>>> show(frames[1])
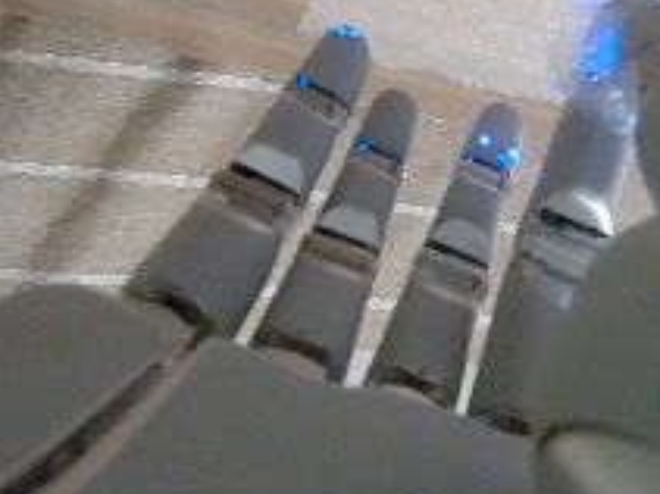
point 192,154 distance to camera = 32.0 inches.
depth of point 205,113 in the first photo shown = 31.8 inches.
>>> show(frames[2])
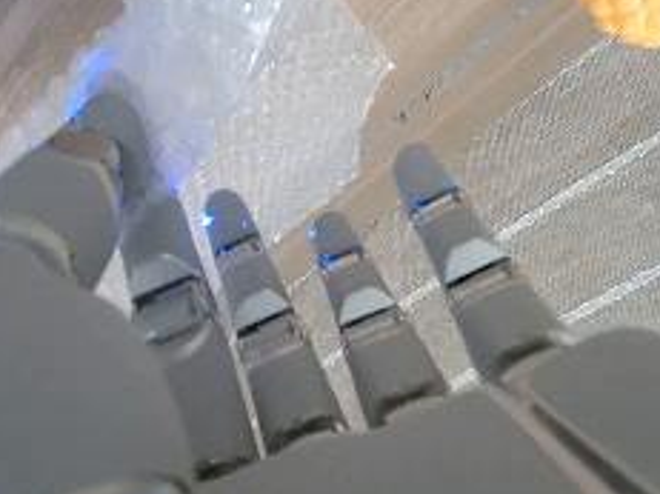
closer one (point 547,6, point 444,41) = Point 444,41.
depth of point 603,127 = 28.0 inches.
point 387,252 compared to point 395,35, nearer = Point 395,35.
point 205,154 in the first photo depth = 32.1 inches.
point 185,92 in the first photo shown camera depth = 31.7 inches.
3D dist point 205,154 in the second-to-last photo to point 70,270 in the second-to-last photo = 7.2 inches.
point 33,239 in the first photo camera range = 32.2 inches.
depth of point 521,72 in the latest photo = 24.1 inches.
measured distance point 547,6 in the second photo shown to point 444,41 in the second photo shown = 4.3 inches.
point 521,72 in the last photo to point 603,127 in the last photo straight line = 6.0 inches.
